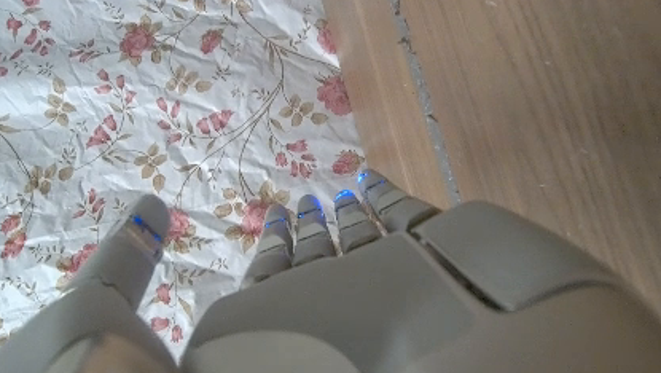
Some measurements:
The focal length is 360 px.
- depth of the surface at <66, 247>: 451 mm
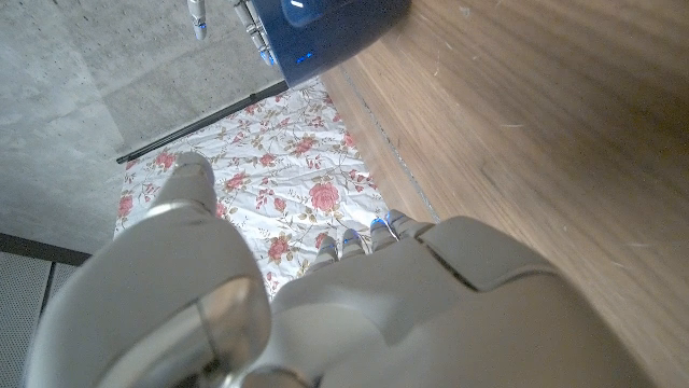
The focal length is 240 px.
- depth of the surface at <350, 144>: 703 mm
